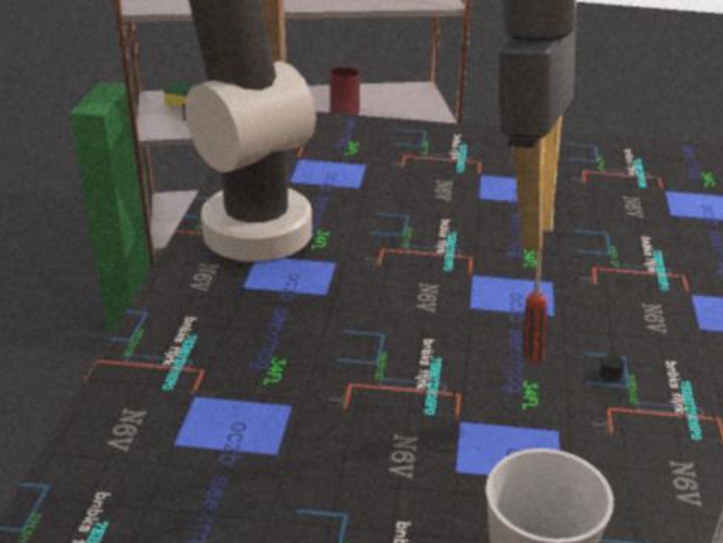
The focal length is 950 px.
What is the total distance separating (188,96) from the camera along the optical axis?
94.7 cm

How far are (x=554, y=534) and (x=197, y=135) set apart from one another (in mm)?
530

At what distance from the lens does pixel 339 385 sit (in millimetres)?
833

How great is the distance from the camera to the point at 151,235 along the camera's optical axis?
2222 mm

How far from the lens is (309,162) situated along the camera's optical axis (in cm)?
119.0

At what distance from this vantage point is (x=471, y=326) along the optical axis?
907mm

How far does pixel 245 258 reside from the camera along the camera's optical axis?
99.0 cm

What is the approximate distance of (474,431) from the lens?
0.784 m

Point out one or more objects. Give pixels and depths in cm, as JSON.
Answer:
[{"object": "screwdriver", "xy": [535, 317], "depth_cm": 76.1}, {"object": "cup", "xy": [545, 510], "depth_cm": 66.1}]

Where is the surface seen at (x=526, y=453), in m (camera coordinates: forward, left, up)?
(0.640, -0.113, -0.125)

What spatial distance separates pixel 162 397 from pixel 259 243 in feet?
0.723

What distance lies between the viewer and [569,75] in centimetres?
69.2

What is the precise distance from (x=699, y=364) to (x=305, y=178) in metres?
0.519

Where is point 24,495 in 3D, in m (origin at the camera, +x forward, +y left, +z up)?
(0.725, 0.250, -0.167)
